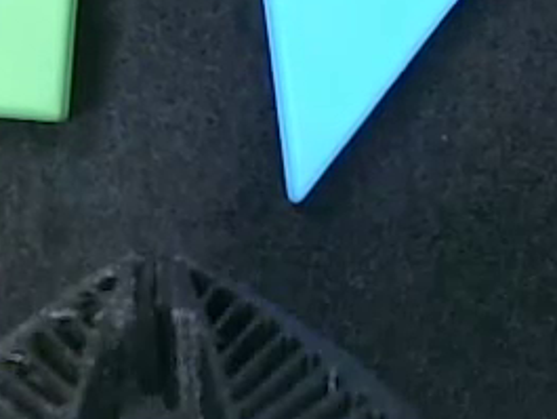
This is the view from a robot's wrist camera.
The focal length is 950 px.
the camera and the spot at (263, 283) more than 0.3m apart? No
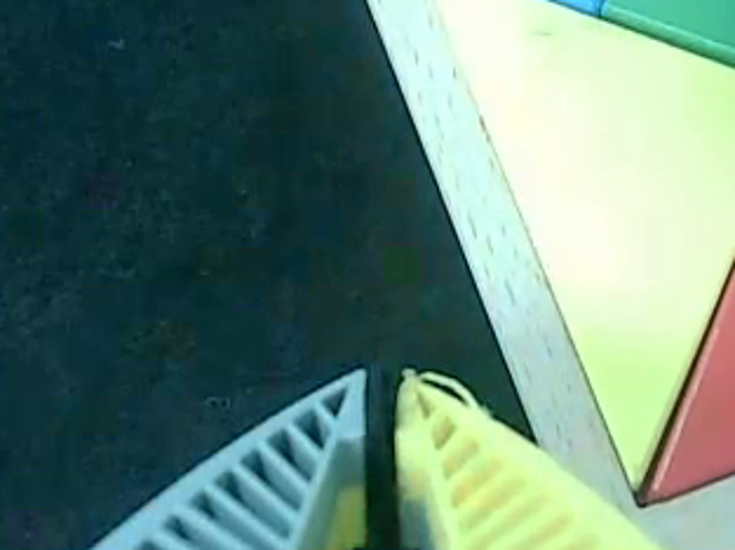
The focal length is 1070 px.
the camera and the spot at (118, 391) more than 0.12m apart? Yes
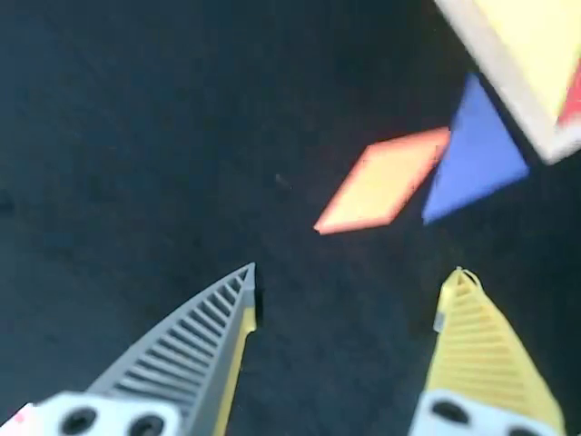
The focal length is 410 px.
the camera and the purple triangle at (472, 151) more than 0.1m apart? Yes
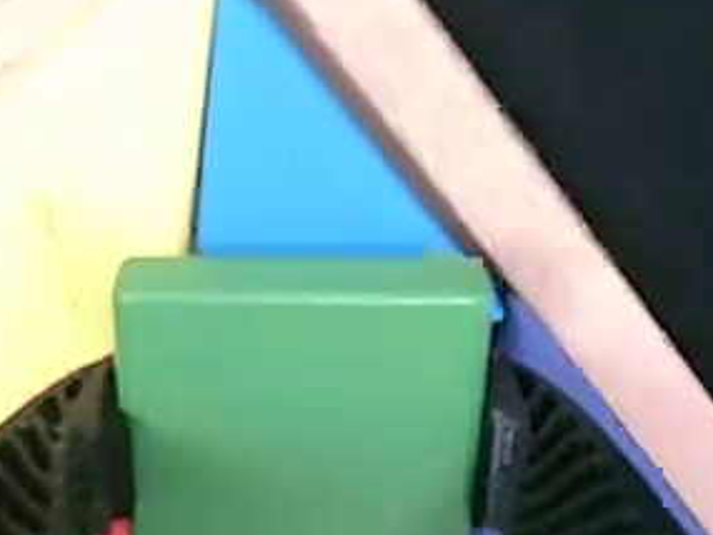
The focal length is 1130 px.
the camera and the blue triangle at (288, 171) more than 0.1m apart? Yes
